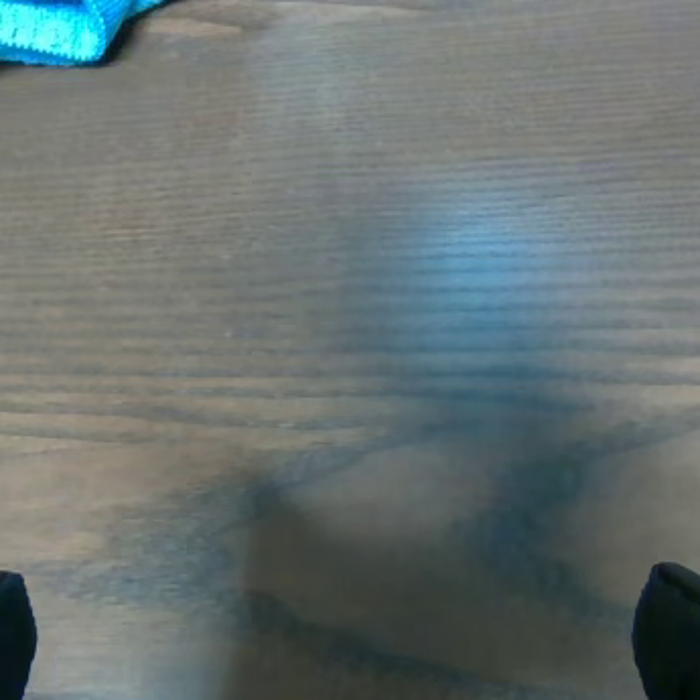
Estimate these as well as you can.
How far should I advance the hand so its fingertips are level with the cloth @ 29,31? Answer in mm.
Approx. 213 mm.

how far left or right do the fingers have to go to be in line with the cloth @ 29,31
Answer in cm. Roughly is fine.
11 cm to the left.

